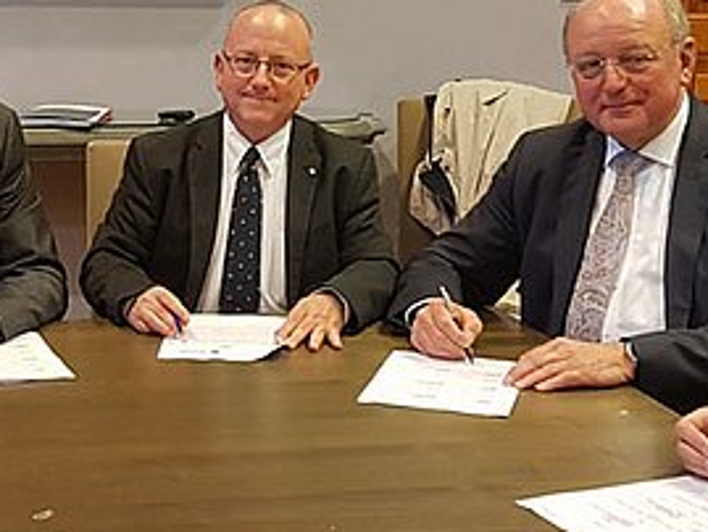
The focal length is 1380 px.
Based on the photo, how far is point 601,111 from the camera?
2526 mm

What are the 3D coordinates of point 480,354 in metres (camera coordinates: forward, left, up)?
(2.28, -0.20, -0.14)

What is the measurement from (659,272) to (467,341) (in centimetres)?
47

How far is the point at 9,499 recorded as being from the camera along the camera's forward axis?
153cm

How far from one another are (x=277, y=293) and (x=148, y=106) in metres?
1.74

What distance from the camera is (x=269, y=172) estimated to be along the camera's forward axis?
2.79 meters

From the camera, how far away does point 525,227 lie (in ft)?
8.95

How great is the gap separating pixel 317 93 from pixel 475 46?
0.56 metres

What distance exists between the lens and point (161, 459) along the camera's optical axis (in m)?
1.69

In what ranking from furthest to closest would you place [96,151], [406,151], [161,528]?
[406,151] > [96,151] > [161,528]

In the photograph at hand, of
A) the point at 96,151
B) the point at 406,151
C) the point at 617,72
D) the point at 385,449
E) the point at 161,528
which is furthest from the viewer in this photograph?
the point at 406,151

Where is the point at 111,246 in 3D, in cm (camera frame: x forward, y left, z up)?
(275, 49, 4)

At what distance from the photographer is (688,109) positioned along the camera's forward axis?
2.56m

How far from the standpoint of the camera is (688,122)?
8.32 ft

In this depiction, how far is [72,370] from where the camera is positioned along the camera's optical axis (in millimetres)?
2078

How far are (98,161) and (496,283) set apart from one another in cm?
87

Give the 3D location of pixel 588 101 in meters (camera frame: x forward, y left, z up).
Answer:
(2.55, -0.42, 0.30)

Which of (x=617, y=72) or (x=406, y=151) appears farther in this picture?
(x=406, y=151)

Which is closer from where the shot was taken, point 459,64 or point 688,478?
point 688,478

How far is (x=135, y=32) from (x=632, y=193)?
7.23 feet

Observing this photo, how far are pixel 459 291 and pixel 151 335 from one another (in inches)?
24.2

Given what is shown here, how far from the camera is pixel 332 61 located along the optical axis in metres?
4.52
